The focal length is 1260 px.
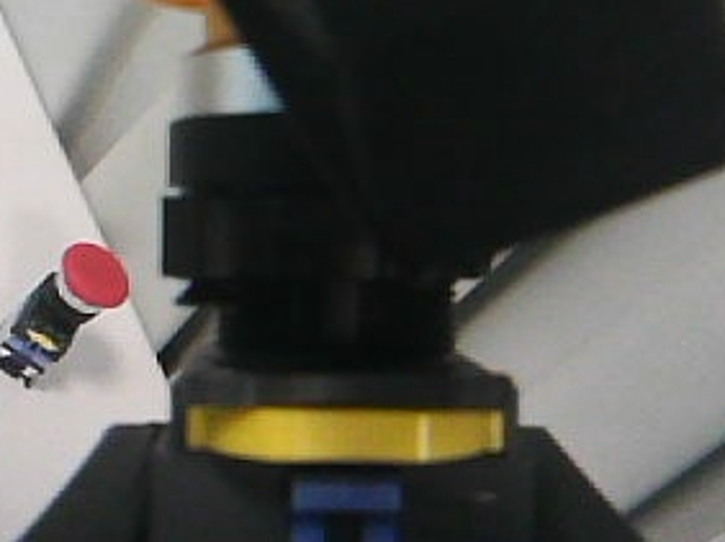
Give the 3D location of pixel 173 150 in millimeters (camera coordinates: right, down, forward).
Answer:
(-16, -10, 109)

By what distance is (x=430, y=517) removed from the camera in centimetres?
9.4

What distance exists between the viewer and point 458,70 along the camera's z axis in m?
0.090

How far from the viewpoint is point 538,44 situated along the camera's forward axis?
0.293ft

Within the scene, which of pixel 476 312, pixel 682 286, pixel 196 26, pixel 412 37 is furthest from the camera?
pixel 196 26

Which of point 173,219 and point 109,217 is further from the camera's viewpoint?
point 109,217

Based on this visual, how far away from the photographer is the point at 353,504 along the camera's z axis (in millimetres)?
94

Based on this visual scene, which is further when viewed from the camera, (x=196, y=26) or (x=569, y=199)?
(x=196, y=26)

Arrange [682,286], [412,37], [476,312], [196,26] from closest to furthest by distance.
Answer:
[412,37]
[682,286]
[476,312]
[196,26]

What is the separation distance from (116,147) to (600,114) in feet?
2.305

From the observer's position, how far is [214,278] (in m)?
0.104

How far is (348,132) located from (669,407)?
459 millimetres

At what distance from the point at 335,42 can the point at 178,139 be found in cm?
2.4

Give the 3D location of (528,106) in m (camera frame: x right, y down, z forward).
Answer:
(0.012, -0.012, 0.091)

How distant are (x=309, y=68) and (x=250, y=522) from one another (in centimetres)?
3.3

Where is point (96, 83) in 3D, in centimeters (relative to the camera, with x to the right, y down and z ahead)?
(-17.0, -12.0, 80.0)

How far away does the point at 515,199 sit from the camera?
9.5cm

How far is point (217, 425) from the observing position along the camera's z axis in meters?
0.100

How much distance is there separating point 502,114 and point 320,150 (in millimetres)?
14

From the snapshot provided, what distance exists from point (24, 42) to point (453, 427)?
0.783 meters

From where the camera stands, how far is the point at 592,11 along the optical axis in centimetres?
8.8

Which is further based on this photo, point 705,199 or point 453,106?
point 705,199

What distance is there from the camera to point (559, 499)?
0.342ft
